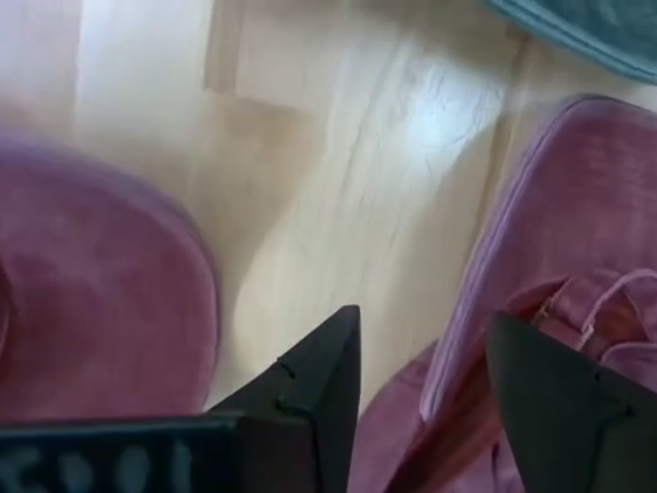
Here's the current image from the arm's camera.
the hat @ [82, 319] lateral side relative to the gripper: left
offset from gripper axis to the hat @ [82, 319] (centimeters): 13.7 left, 3.3 down
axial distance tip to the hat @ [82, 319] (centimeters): 6.3
